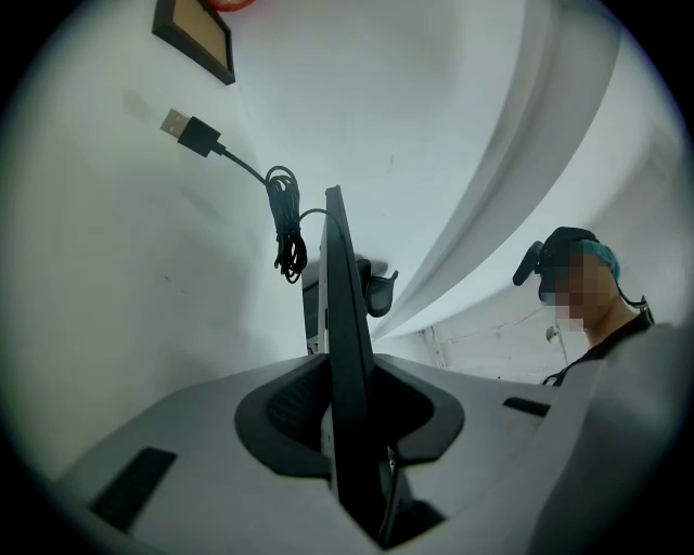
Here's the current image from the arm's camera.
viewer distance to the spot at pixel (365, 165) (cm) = 36
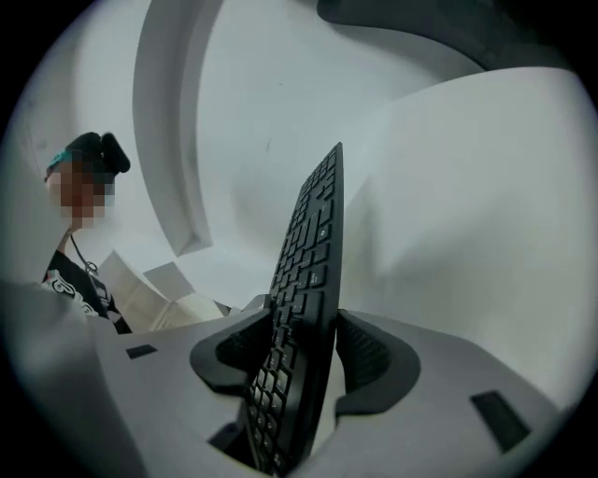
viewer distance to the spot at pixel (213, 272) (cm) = 65
